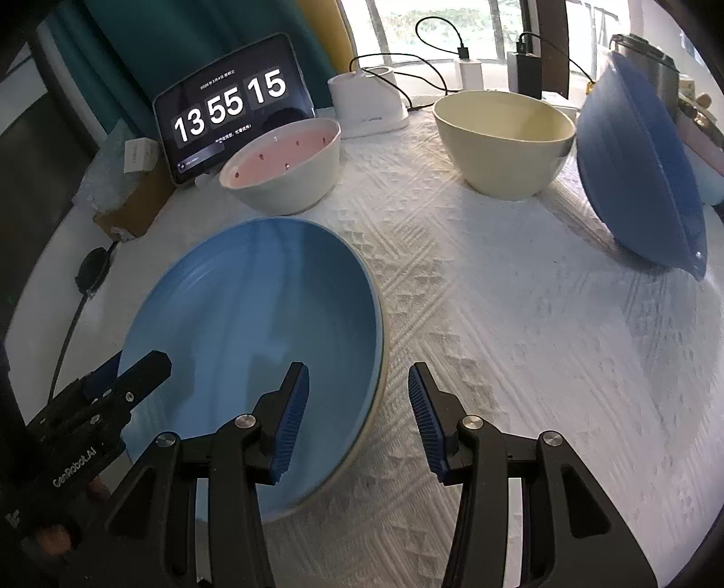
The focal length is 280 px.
| clock position in the image | x=231, y=109 |
| camera depth of the spot at x=168, y=386 | 6.1 in. |
| the spot at x=218, y=241 depth estimate | 7.1 in. |
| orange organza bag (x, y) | Not in frame. |
